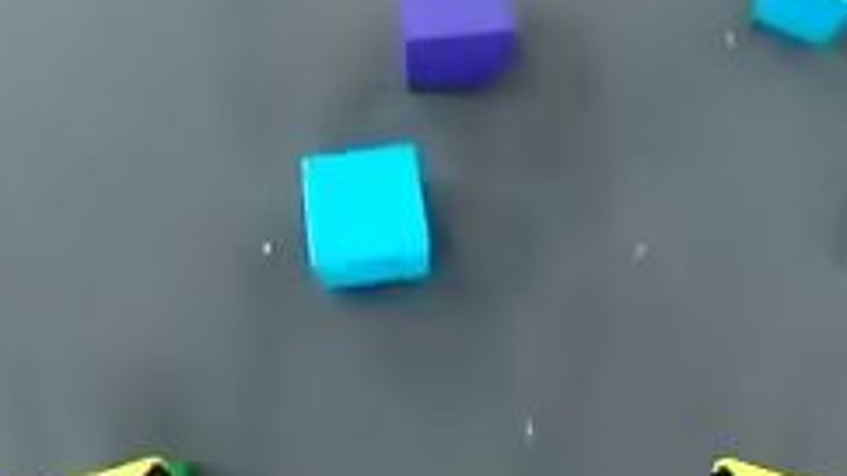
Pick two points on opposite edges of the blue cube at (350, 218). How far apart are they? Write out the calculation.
Actual size ≈ 3.1 cm
Opposite edges: (306, 224), (428, 210)
Size in pixels = √((428 − 306)² + (224 − 210)²) = 123 px
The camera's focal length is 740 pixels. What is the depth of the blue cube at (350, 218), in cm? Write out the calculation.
Depth = focal length × actual size / size in pixels = 740 × 3.1 / 123 = 18.7 cm
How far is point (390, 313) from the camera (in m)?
0.21
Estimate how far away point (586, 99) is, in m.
0.23
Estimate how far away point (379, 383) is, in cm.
20.4
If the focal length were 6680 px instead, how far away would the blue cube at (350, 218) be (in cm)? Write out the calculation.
Depth = focal length × actual size / size in pixels = 6680 × 3.1 / 123 = 168.4 cm
